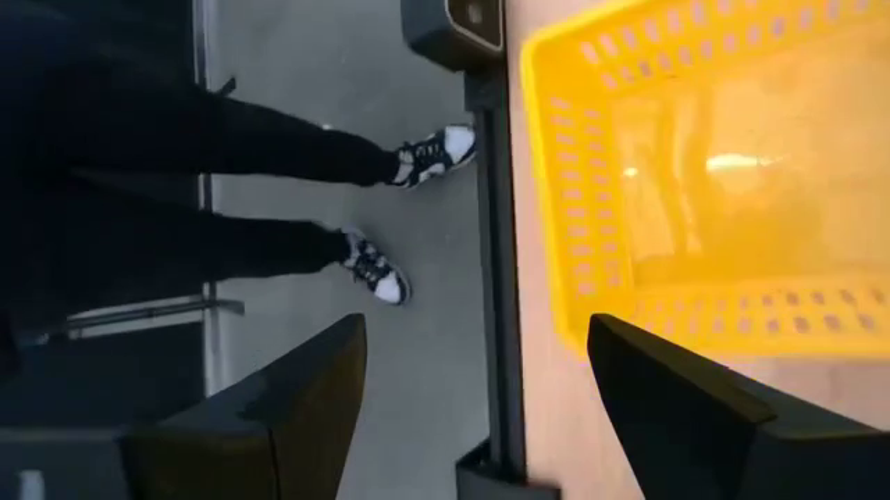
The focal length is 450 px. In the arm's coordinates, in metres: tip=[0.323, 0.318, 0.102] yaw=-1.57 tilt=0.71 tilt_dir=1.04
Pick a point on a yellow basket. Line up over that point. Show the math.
Yellow basket: pixel (709, 103)
Going straight down, the gripper lands at: (571, 304)
Offset right in the image ≈ 0.037 m
Offset up in the image ≈ 0.076 m
Image right, in the arm's axes = (cos(yaw), sin(yaw)) = (cos(-1.57), sin(-1.57)) = (0.001, -1.000)
Image up, in the arm's axes = (-sin(yaw), cos(yaw)) = (1.000, 0.001)
Move = offset right × image right + offset up × image up = 0.037 × (0.001, -1.000) + 0.076 × (1.000, 0.001) = (0.076, -0.037) m
Goal = tip + move = (0.323, 0.318) + (0.076, -0.037) = (0.399, 0.281) m
Distance to move = √(0.076² + (-0.037)²) = 0.085 m
Lined up before moving (within 0.02 m)? 0.085 ≥ 0.02, so no
